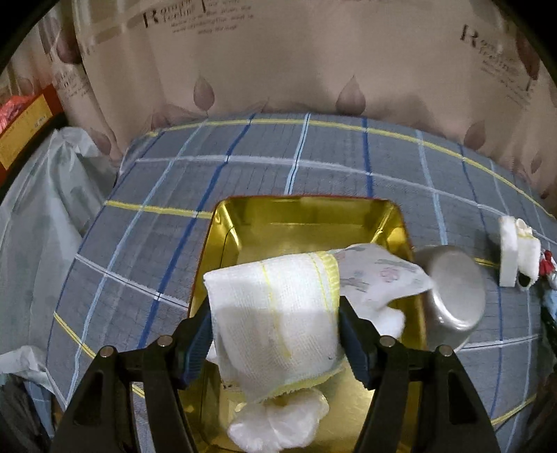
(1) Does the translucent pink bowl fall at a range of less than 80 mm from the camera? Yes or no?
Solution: can't see any translucent pink bowl
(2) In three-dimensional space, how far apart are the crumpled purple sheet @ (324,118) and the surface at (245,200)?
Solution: can't see any crumpled purple sheet
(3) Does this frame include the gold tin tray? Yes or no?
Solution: yes
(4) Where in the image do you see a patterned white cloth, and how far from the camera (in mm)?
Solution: (379,275), 145 mm
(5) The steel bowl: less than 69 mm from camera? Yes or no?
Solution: no
